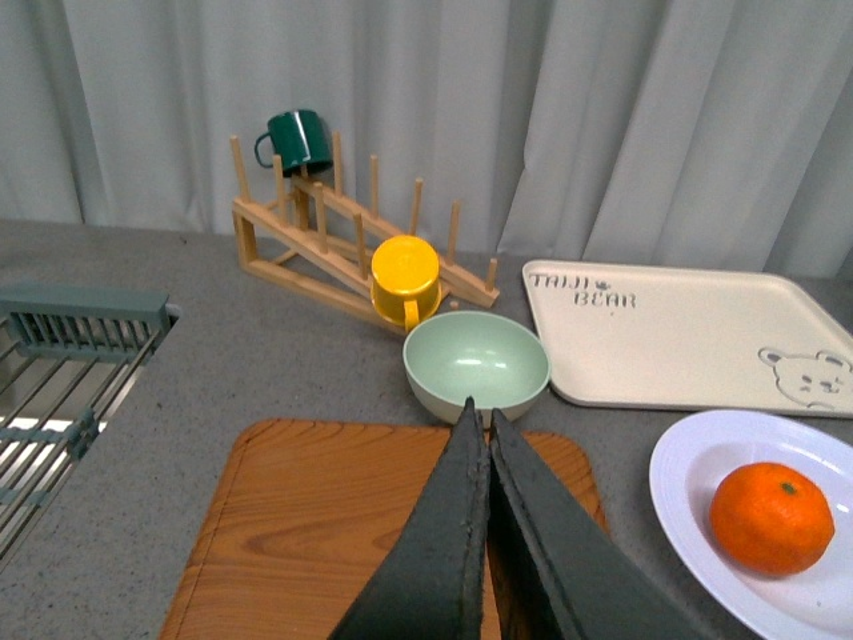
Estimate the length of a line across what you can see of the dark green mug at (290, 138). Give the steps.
Real size ~ 6.7 cm
Edges: (287, 112), (294, 168)
Size in the image = sqrt((294 - 287)**2 + (168 - 112)**2) = 56 px
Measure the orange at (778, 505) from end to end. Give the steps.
Real size ~ 7.8 cm
Edges: (744, 566), (798, 472)
Size in the image = sqrt((798 - 744)**2 + (566 - 472)**2) = 108 px
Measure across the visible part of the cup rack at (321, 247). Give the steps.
Real size ~ 20.1 cm
Edges: (232, 214), (391, 235)
Size in the image = sqrt((391 - 232)**2 + (235 - 214)**2) = 160 px
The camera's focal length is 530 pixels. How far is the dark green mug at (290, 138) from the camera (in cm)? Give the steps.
Distance = focal length * real size / size in the image = 530 * 6.7 / 56 = 63.4 cm
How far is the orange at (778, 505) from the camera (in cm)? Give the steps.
Distance = focal length * real size / size in the image = 530 * 7.8 / 108 = 38.3 cm
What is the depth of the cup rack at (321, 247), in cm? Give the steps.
Distance = focal length * real size / size in the image = 530 * 20.1 / 160 = 66.6 cm
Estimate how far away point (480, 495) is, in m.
0.076
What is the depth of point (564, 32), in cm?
59.3
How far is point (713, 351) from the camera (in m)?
0.621
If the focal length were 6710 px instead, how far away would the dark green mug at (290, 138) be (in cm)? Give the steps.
Distance = focal length * real size / size in the image = 6710 * 6.7 / 56 = 802.8 cm
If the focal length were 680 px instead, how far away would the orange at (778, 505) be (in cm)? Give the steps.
Distance = focal length * real size / size in the image = 680 * 7.8 / 108 = 49.1 cm
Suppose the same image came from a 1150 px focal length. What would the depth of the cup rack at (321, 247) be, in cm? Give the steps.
Distance = focal length * real size / size in the image = 1150 * 20.1 / 160 = 144.5 cm
